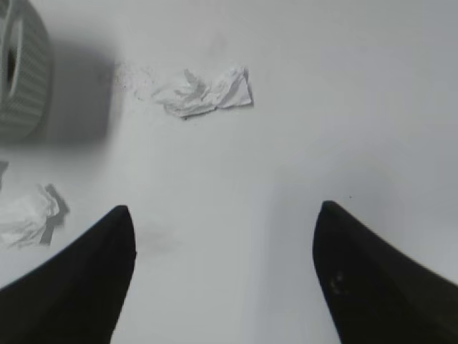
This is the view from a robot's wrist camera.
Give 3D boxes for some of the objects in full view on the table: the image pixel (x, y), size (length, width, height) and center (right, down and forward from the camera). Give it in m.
crumpled white tissue: [187, 95], [0.098, 0.042, 0.040], [-0.028, -0.085, 0.376] m

